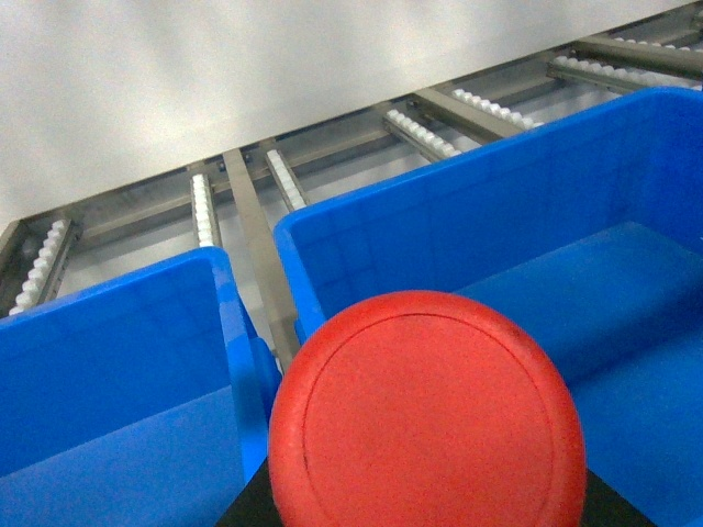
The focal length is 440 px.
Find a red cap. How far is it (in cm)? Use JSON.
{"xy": [423, 412], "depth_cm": 6.8}
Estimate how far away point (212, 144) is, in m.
0.94
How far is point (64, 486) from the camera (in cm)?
40.2
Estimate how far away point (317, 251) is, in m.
0.40
